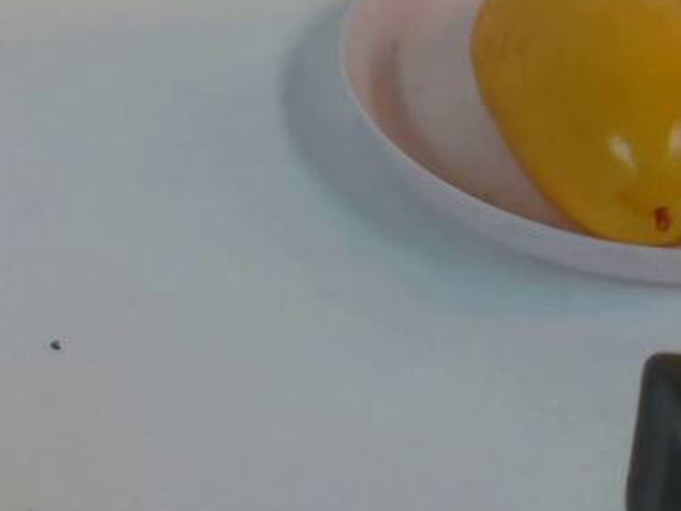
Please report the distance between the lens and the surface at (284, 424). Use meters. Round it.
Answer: 0.26 m.
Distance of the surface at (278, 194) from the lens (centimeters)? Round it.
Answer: 31 cm.
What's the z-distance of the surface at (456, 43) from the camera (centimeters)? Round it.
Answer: 36 cm.
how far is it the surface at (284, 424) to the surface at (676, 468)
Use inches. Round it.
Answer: 7 in.
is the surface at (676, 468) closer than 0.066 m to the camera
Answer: No.
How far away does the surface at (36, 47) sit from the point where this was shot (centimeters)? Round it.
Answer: 37 cm.
